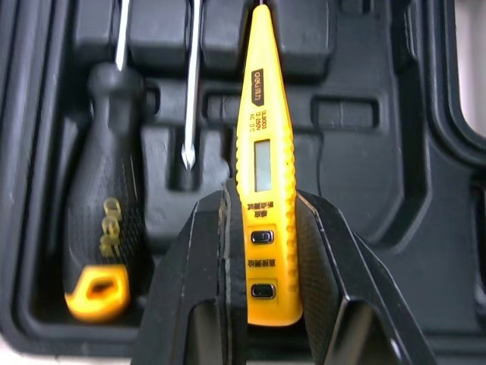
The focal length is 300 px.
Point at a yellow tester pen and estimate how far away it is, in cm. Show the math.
Position in the image: (261, 151)
Edges: (237, 167), (294, 164)
Size in the image = sqrt((294 - 237)**2 + (167 - 164)**2) = 57 px
Physical size ~ 1.8 cm
Depth = focal length * physical size / size in the image = 300 * 1.8 / 57 = 9.5 cm
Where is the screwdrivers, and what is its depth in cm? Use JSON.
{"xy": [99, 220], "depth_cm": 9.3}
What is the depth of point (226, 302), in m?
0.06
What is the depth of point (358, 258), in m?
0.06
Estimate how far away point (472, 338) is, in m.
0.10
